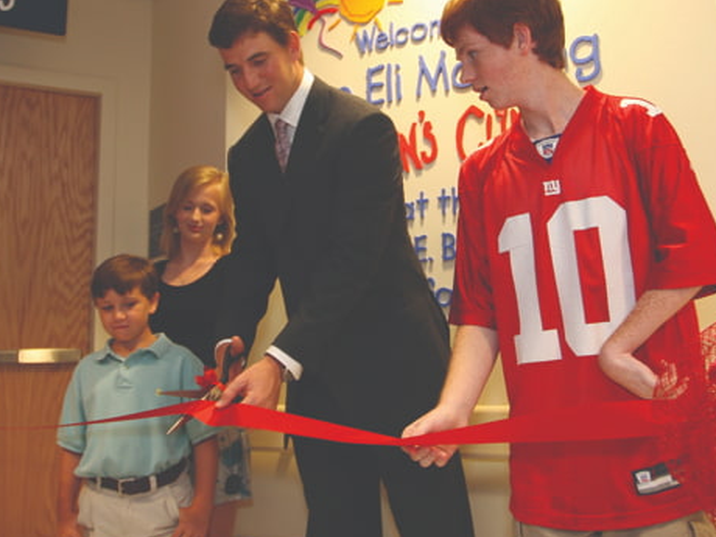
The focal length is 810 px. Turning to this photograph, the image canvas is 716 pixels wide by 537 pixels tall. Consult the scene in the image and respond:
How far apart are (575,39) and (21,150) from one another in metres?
2.93

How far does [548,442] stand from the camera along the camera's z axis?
1.38 m

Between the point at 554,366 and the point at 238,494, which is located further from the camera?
the point at 238,494

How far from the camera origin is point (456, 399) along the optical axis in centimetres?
141

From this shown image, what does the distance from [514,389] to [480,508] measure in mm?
1093

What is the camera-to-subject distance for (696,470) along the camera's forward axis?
0.84 metres

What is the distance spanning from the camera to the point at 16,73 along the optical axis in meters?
4.09

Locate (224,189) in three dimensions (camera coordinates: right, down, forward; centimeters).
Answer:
(-48, -29, 296)

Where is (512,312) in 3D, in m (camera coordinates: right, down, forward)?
(0.29, 0.08, 1.49)

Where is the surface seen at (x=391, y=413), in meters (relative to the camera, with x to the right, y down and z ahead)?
(0.08, 0.33, 1.82)

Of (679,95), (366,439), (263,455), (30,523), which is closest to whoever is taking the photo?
(366,439)

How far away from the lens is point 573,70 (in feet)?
7.73

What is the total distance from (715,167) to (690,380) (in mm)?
1344

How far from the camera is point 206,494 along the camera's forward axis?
7.71 ft

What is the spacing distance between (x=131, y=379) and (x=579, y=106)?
5.12ft

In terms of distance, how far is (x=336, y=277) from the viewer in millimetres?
1752

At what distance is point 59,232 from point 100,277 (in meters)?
1.83

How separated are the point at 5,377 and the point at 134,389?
1858 mm

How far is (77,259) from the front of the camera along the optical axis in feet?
13.7

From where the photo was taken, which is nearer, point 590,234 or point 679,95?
point 590,234

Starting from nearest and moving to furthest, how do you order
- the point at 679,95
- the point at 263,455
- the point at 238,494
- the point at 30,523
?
1. the point at 679,95
2. the point at 238,494
3. the point at 263,455
4. the point at 30,523

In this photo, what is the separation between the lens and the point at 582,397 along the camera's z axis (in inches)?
53.9

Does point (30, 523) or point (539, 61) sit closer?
point (539, 61)
